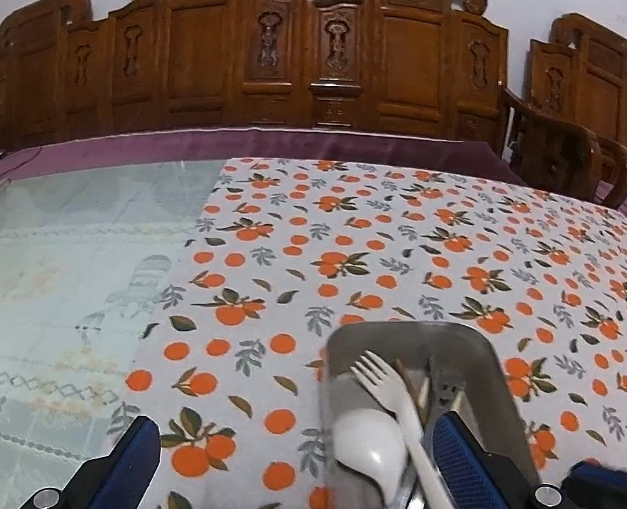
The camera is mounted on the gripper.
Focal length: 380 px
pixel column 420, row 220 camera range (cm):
49.8
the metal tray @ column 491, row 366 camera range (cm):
24.1
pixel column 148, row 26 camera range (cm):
109.6
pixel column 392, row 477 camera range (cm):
19.8
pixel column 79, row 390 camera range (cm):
25.7
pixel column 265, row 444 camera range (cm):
23.3
